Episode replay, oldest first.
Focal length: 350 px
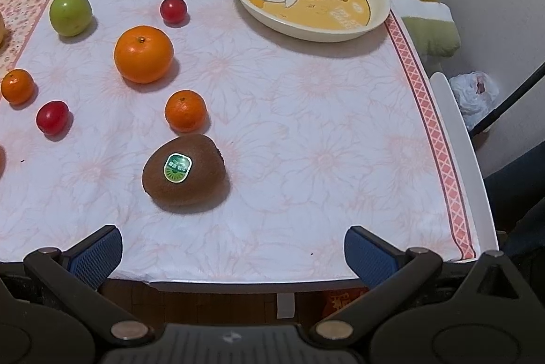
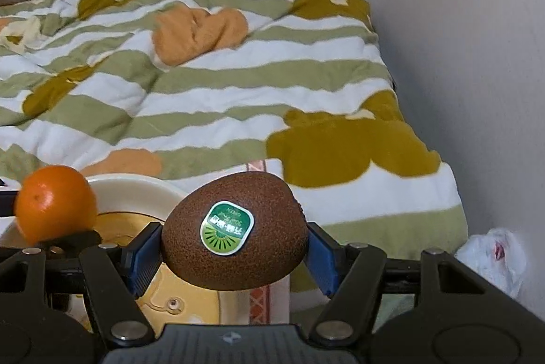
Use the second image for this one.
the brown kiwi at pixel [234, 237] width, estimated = 5.5 cm
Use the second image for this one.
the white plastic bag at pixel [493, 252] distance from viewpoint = 45.2 cm
